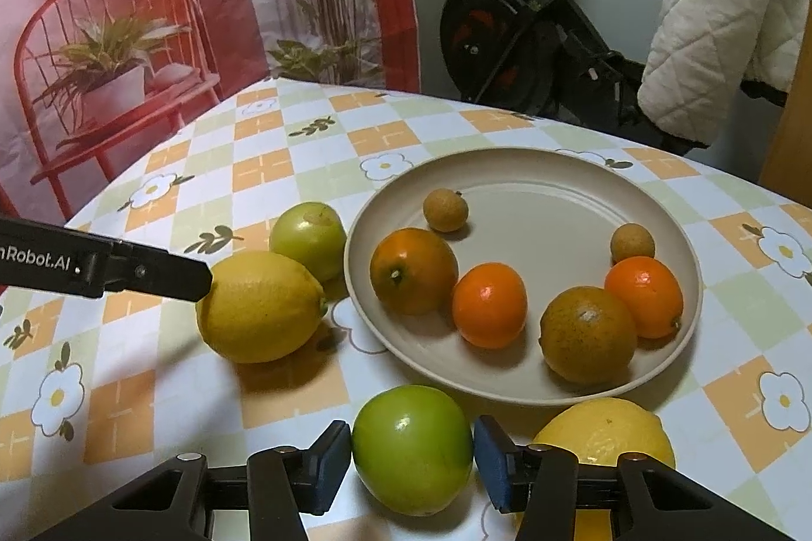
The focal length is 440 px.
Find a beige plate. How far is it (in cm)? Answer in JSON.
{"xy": [544, 213], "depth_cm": 26.9}
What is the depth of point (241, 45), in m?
0.74
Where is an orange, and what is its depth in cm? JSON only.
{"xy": [489, 297], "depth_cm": 19.2}
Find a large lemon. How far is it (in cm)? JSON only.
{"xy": [596, 429], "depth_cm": 13.0}
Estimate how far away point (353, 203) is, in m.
0.30
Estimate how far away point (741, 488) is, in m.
0.15
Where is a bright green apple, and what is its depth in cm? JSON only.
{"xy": [307, 234], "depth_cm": 22.5}
